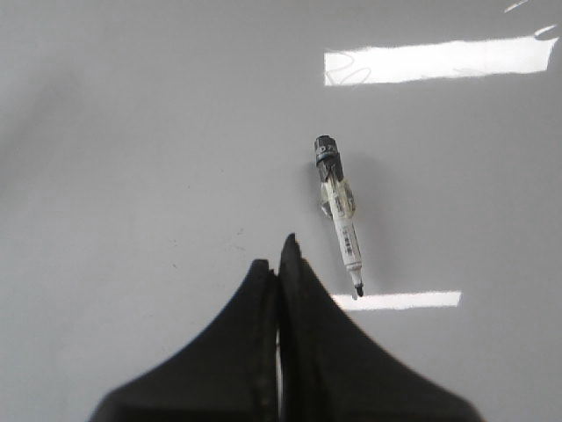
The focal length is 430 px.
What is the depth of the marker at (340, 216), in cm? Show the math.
Actual size ~ 13.6 cm
Edge pixels: (320, 136), (360, 295)
Size in pixels = sqrt((360 - 320)**2 + (295 - 136)**2) = 164 px
Depth = focal length * actual size / size in pixels = 430 * 13.6 / 164 = 35.7 cm
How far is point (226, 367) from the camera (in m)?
0.067
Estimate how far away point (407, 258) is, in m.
0.376
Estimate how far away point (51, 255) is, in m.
0.391
